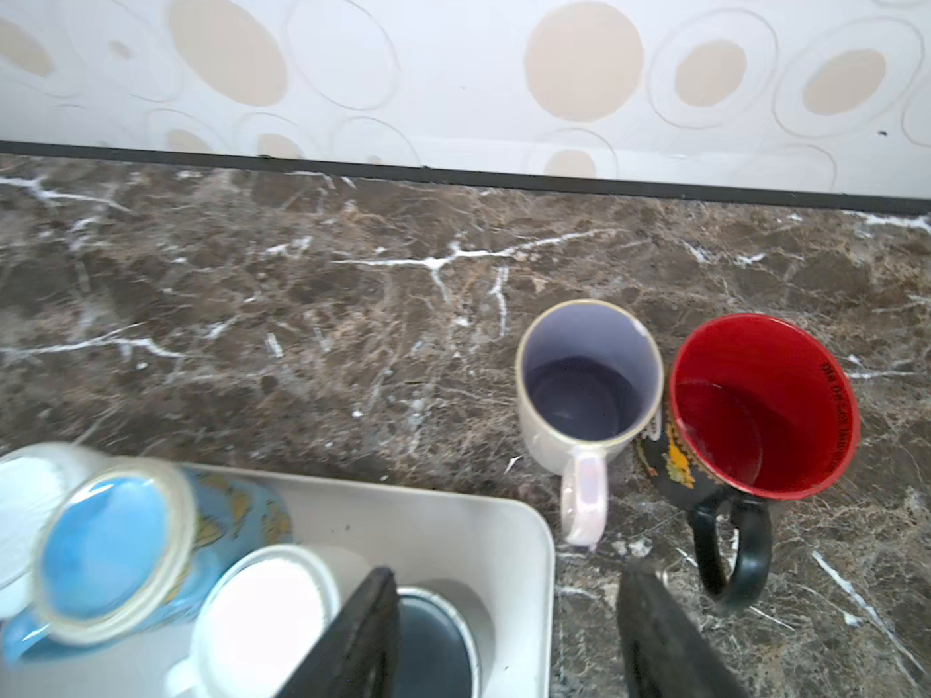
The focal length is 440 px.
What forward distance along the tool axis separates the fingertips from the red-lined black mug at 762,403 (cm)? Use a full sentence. The along-axis distance from the fingertips to the red-lined black mug at 762,403 works out to 21.0 cm.
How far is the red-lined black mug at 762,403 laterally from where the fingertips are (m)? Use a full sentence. The sideways correction needed to align the end effector with the red-lined black mug at 762,403 is 0.192 m to the right.
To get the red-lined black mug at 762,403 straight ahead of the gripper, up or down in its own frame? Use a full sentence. To aim directly at the red-lined black mug at 762,403, the end effector must shift, in its own frame, down.
